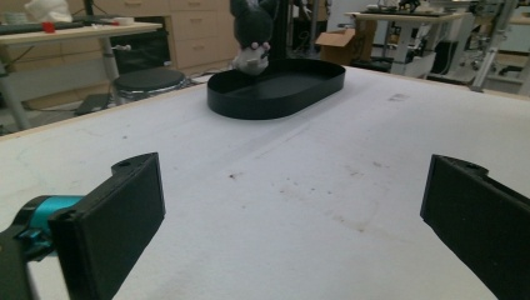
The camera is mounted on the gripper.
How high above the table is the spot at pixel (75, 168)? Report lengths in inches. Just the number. 0.0
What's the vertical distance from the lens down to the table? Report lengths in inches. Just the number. 5.8
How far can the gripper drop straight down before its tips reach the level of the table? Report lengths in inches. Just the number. 3.4
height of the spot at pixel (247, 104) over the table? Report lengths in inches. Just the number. 0.9
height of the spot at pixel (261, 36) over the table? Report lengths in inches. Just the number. 3.7
